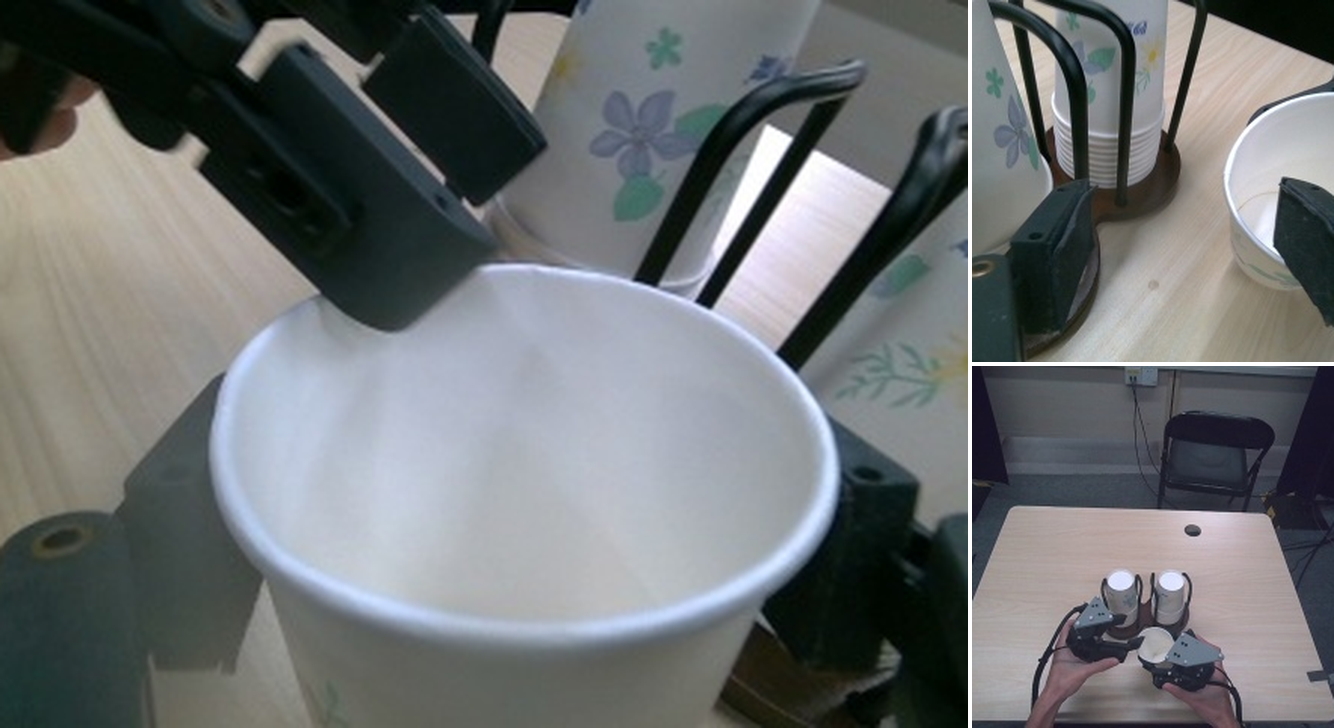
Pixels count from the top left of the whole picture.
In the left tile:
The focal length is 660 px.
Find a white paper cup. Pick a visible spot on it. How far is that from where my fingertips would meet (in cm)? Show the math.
Where the fingertips would meet: pixel (484, 401), depth ~ 11.2 cm
White paper cup: pixel (534, 441), depth ~ 10.3 cm
Forward = object depth - fingertip depth = 10.3 - 11.2 = -0.9 cm
Right of the fingertips ~ 0.7 cm
Down from the fingertips ~ 0.6 cm
Distance = sqrt(forward**2 + right**2 + down**2) = sqrt((-0.9)**2 + 0.7**2 + 0.6**2) = 1.3 cm
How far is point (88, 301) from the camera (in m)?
0.231
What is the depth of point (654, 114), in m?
0.158
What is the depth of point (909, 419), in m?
0.136
